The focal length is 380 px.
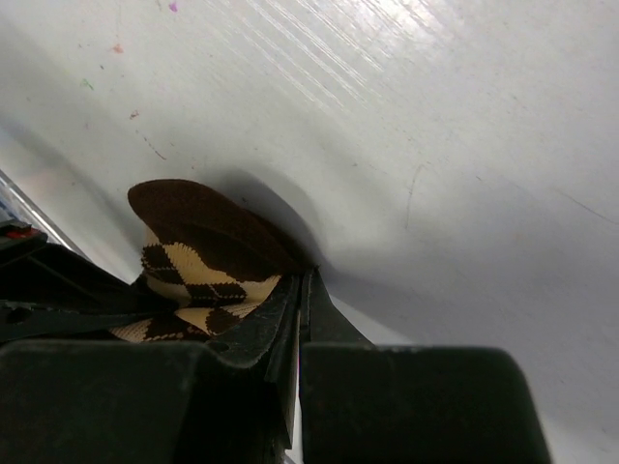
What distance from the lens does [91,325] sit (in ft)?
0.626

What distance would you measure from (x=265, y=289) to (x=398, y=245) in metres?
0.071

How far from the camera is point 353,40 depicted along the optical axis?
3.44 inches

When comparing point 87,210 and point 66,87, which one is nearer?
point 66,87

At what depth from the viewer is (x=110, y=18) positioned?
0.133 metres

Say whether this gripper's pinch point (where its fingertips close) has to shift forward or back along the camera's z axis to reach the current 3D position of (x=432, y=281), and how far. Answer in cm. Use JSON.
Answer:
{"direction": "back", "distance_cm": 3.4}

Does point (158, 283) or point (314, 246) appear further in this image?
point (158, 283)

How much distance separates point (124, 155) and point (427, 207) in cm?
15.3

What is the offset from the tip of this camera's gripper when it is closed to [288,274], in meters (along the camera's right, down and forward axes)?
(-0.005, -0.003, -0.011)

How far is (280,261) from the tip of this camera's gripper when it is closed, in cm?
1.2

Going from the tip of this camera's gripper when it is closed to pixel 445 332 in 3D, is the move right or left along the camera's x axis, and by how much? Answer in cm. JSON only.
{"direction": "right", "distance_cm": 4.7}

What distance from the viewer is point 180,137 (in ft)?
0.489

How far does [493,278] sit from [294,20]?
0.084m

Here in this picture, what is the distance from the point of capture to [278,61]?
4.03 inches

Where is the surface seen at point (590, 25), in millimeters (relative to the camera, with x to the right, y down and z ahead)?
(45, -34, 62)

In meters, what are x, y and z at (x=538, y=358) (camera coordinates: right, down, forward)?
(0.063, 0.037, 0.108)

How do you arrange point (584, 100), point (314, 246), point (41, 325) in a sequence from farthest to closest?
point (41, 325) > point (314, 246) > point (584, 100)

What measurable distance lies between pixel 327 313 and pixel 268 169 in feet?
0.184

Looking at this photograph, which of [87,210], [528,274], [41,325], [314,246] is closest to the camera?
[528,274]

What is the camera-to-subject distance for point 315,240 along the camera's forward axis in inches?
5.36

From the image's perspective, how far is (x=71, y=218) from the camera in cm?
30.3

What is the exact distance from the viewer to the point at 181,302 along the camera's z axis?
217 millimetres

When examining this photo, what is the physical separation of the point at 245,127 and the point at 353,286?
6.7cm

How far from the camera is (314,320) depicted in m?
0.093

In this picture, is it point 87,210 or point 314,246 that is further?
point 87,210

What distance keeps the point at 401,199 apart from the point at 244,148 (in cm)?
5.8

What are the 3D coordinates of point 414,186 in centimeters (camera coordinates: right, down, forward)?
(2.5, -1.2, 10.0)
